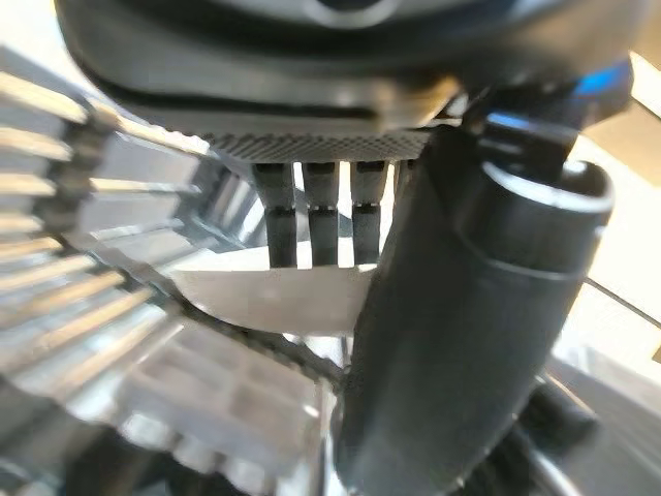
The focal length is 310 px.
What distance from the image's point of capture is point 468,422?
0.064m

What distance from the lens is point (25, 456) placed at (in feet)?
0.230

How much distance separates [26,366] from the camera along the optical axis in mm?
92

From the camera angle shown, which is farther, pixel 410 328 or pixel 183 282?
pixel 183 282

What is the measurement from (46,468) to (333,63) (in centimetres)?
10.1

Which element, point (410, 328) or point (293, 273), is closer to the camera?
point (410, 328)

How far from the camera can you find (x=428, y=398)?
0.208 feet

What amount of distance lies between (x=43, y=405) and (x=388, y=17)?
118 mm

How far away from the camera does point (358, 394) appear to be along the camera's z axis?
74 mm

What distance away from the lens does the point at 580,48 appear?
4.3 centimetres

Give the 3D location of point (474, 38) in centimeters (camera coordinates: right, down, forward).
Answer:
(1.6, -2.9, 4.0)

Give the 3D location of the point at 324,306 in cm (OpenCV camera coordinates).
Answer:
(-0.7, 1.3, 9.7)

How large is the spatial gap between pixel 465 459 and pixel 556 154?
2.48 inches

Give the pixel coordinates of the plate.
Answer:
(263, 302)

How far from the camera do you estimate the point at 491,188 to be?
0.047 m

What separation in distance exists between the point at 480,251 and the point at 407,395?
34 millimetres

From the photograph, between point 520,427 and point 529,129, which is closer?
point 529,129

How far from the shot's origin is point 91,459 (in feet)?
0.247
